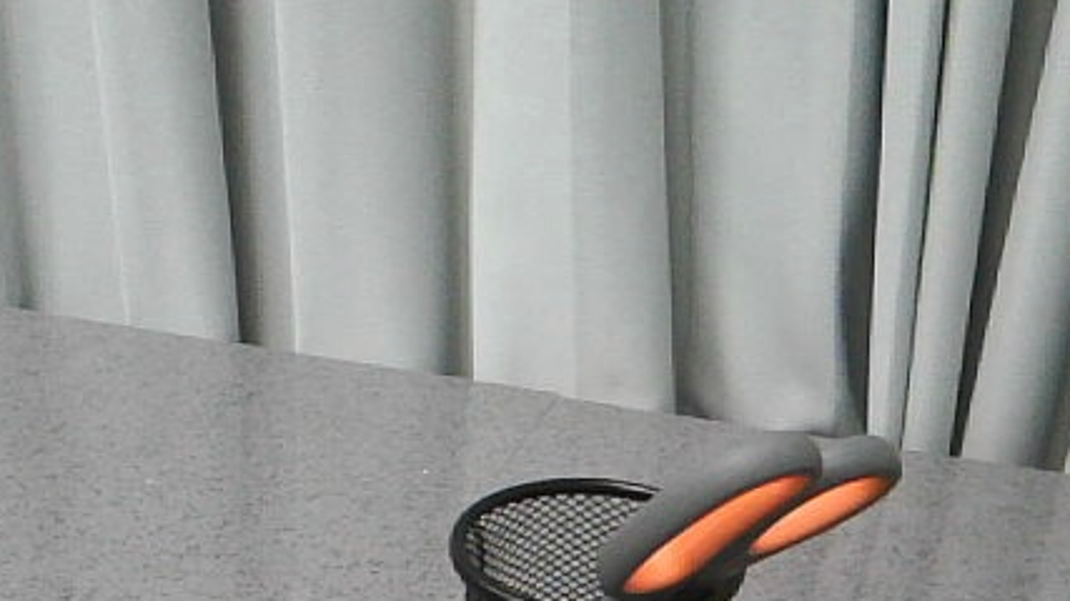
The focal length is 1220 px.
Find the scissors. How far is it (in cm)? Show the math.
Position in the image: (780, 489)
Edges: (600, 578), (878, 439)
Size in pixels = sqrt((878 - 600)**2 + (578 - 439)**2) = 311 px
Real size ~ 8.0 cm
Distance = focal length * real size / size in pixels = 1220 * 8.0 / 311 = 31.4 cm
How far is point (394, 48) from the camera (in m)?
0.709
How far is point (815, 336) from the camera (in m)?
0.747
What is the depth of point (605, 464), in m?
0.661
